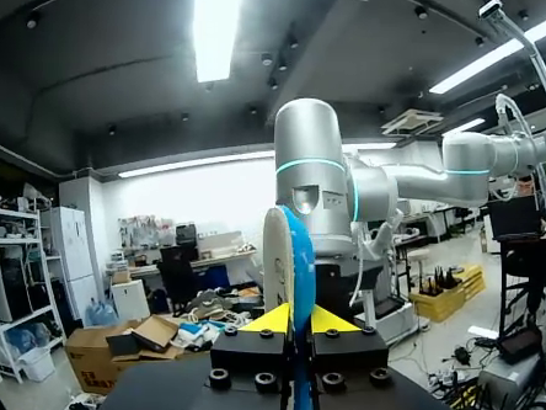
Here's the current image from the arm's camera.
Find the real distance, not the image one, between the point at <358, 17> and the point at <408, 48>. Measure in m. Digits only. Answer: 1.17
Find the real distance, not the image one, between the point at <504, 287> and the point at <477, 291>. Measure in m. Digits only. Answer: 1.22
Find the real distance, not the image one, between the point at <386, 152> and the point at <359, 102>. Measure in m. Digits only. Answer: 1.64
